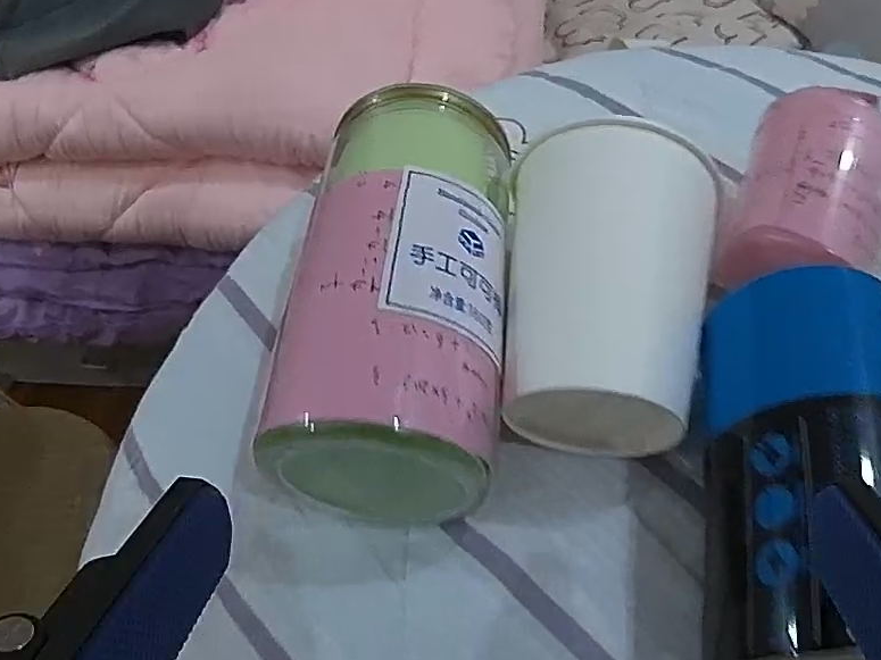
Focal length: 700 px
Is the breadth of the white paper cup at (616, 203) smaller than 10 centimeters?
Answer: Yes.
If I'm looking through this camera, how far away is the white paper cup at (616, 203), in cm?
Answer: ~20.2 centimeters.
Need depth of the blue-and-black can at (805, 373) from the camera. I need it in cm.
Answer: ~16.7 centimeters.
